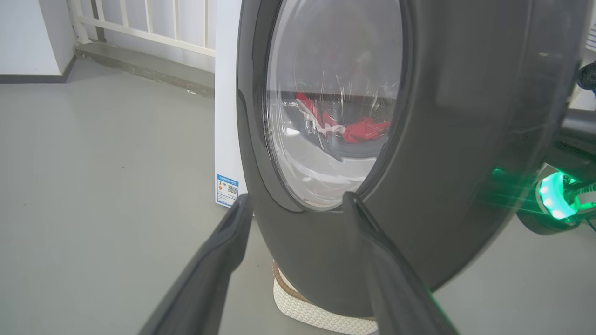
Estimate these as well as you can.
**Question:** Checking: how far is the spot at pixel (502,251) from my camera right now? A rough figure will do.
**Answer:** I'd estimate 0.77 metres.

**Question:** Determine whether the spot at pixel (224,51) is positioned at a distance of less than 0.7 metres from the camera. Answer yes or no.
**Answer:** yes

**Question:** Is the spot at pixel (110,109) out past 0.7 metres from the camera? Answer yes or no.
**Answer:** yes

**Question:** Not the pixel distance, the real one: how far is the spot at pixel (62,222) from the spot at pixel (110,109)? A rough figure will do.
**Answer:** About 0.65 metres, straight-line.

**Question:** Which of the spot at pixel (475,272) or the spot at pixel (94,60) is the shorter distance from the camera?
**Answer:** Pretty sure it's the spot at pixel (475,272).

**Question:** Tell me how much more distant the spot at pixel (178,85) is than the spot at pixel (62,222). A rough figure will do.
**Answer:** Roughly 0.71 metres.

**Question:** How far is the spot at pixel (178,85) located from the spot at pixel (502,251)? A rough figure will do.
**Answer:** Looks like 1.65 metres.

